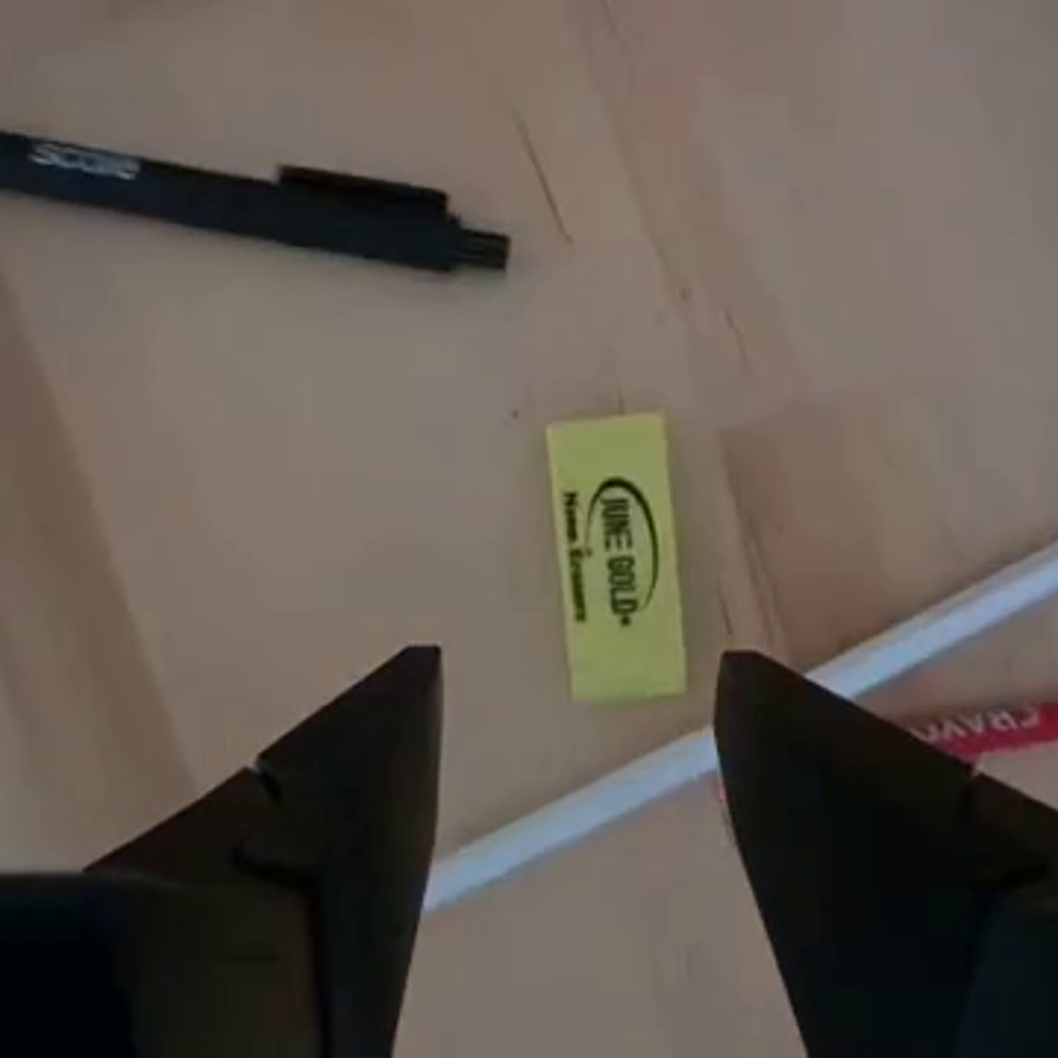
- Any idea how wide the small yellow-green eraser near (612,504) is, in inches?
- Approximately 0.8 in.
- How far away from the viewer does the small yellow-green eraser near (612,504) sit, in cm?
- I'd say 16.3 cm.
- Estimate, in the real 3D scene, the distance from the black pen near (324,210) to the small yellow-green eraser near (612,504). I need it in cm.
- Just about 7.0 cm.
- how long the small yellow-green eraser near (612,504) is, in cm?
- That's around 4.9 cm.
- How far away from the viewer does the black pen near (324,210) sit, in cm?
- Estimated at 16.1 cm.
